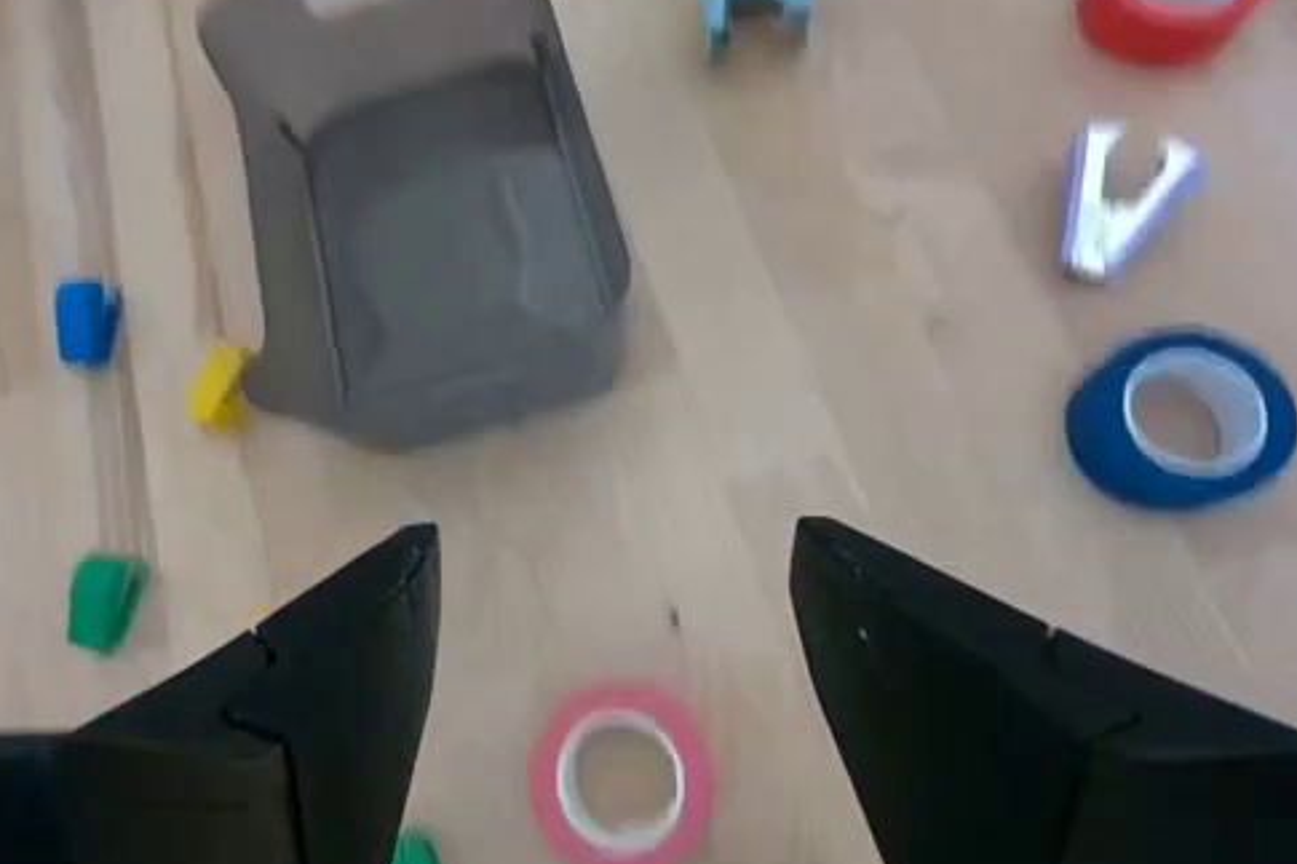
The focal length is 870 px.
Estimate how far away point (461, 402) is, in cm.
30.9
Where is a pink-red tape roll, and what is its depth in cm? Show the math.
Position in the image: (619, 704)
Opposite edges: (530, 781), (712, 781)
Span in the image = 712 - 530 = 182 px
Actual span: about 6.1 cm
Depth = focal length * actual span / span in the image = 870 * 6.1 / 182 = 29.2 cm
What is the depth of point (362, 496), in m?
0.360
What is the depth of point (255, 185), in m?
0.358
